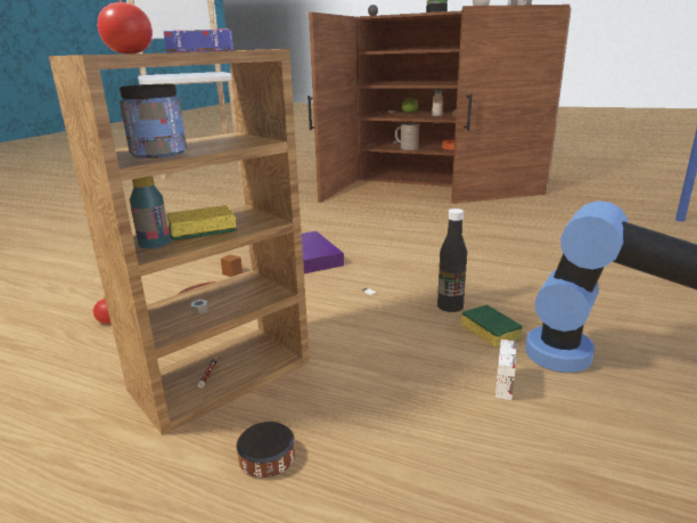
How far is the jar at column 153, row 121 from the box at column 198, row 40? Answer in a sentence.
The direct distance between the jar at column 153, row 121 and the box at column 198, row 40 works out to 13.6 cm.
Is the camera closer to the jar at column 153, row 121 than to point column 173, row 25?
Yes
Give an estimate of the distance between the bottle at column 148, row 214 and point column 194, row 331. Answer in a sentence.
The vector from the bottle at column 148, row 214 to point column 194, row 331 has a length of 19.6 cm.
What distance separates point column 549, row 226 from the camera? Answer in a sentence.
As far as I can tell, point column 549, row 226 is 168.6 cm from the camera.
